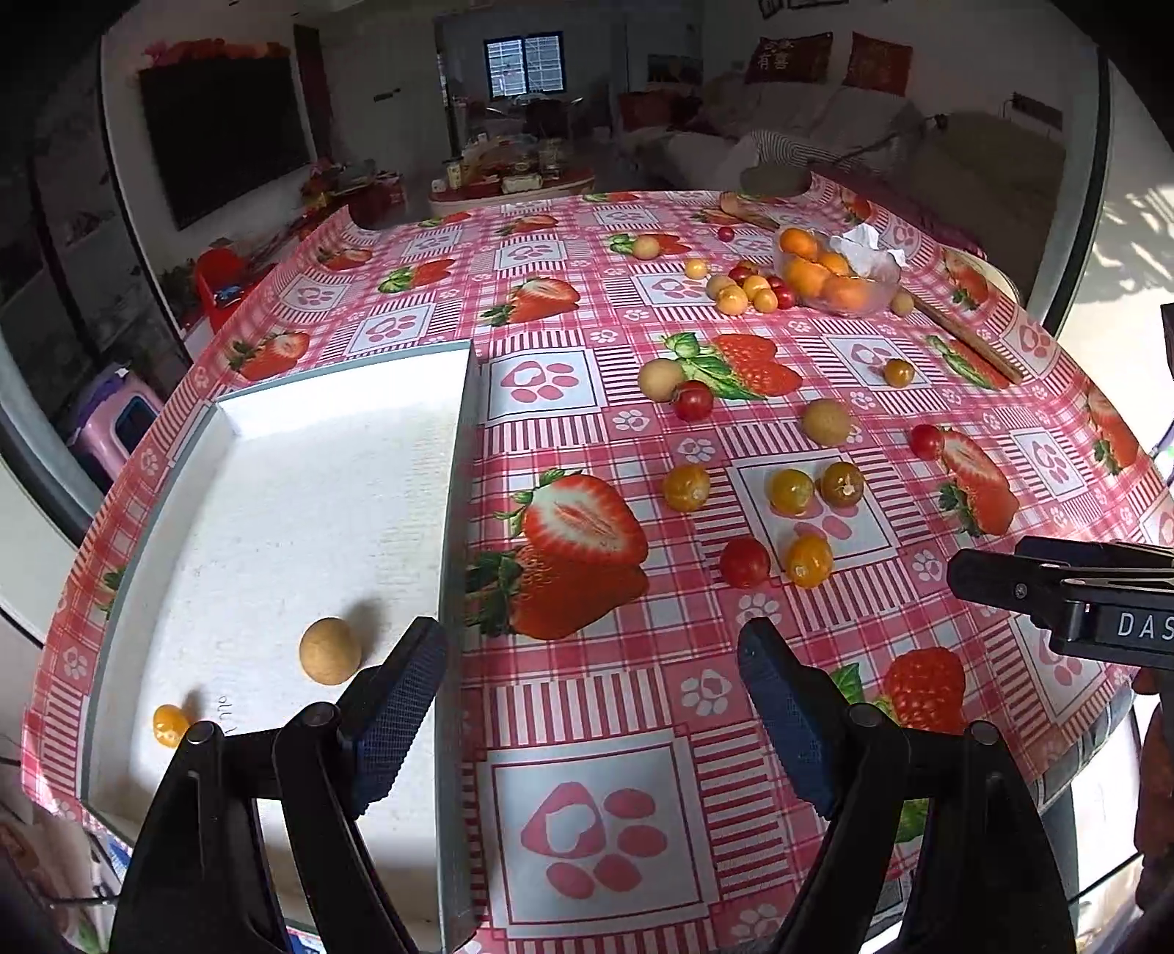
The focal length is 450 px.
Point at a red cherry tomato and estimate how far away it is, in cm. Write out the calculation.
Pixel: (743, 564)
Opposite edges: (744, 536), (744, 588)
Apparent size = 588 − 536 = 52 px
True size ≈ 2.1 cm
Distance = focal length × true size / apparent size = 450 × 2.1 / 52 = 18.2 cm
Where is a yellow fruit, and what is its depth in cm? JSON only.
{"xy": [646, 246], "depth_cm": 38.8}
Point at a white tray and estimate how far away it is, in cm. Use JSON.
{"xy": [315, 494], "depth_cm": 22.1}
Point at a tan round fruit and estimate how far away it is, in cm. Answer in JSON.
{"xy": [332, 654], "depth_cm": 14.2}
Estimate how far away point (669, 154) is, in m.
2.015
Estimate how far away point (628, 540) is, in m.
0.199
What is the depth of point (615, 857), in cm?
11.7
